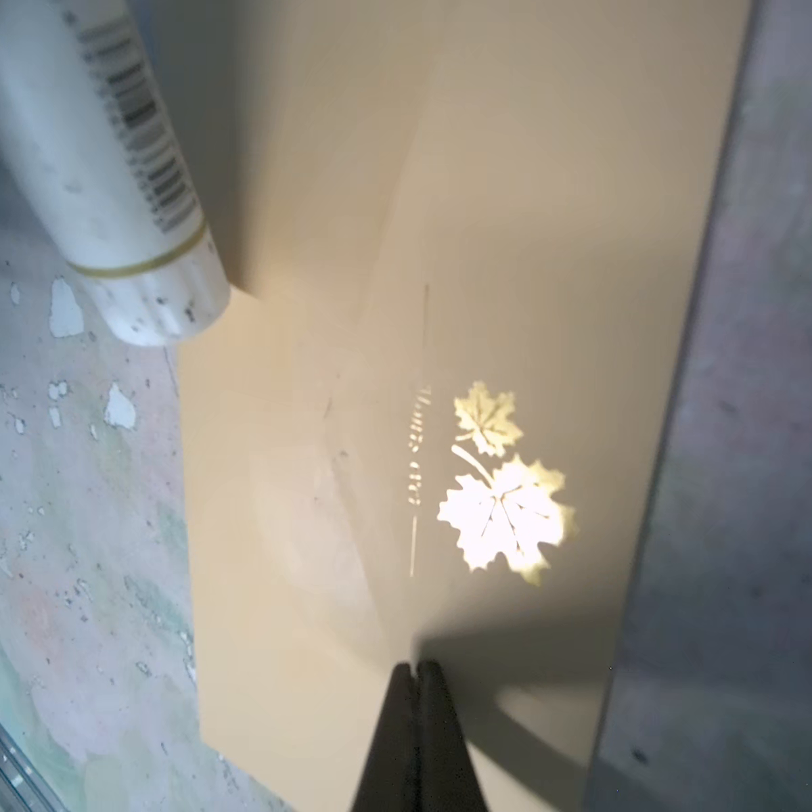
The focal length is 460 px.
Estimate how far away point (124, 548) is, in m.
0.153
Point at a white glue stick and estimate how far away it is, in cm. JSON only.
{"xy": [110, 176], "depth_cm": 6.9}
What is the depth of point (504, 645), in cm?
8.7
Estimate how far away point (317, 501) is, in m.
0.103
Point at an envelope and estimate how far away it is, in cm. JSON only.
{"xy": [313, 492], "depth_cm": 10.3}
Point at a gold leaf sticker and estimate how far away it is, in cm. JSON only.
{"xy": [506, 492], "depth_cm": 8.0}
